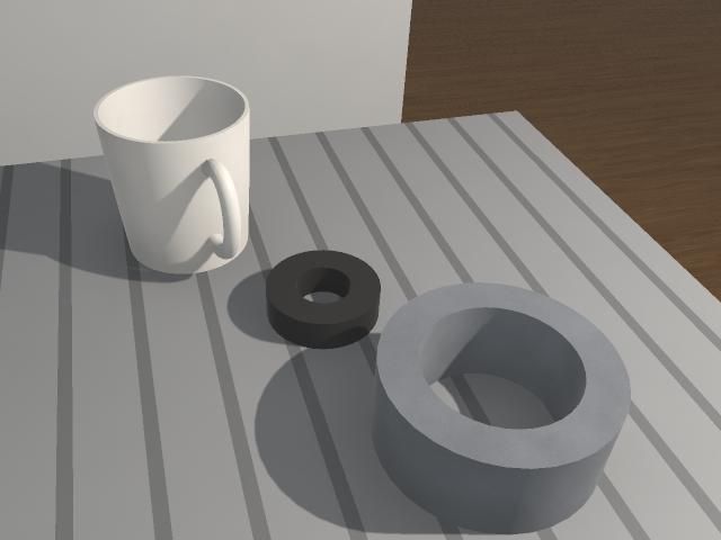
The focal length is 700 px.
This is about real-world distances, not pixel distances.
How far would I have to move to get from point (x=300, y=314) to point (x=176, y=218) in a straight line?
94 mm
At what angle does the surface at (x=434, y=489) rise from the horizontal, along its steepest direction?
90°
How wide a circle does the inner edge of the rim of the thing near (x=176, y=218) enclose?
82 mm
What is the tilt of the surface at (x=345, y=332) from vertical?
0°
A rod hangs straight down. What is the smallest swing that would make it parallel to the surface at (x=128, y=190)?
4°
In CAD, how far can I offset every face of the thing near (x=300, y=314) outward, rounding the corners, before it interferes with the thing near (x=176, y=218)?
22 mm
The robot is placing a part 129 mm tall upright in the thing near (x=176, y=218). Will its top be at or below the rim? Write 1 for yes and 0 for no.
0
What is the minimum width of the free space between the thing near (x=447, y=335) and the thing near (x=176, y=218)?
105 mm
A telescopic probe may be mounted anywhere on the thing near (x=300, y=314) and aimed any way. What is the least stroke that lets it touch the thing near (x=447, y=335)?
30 mm
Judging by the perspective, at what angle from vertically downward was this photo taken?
51°
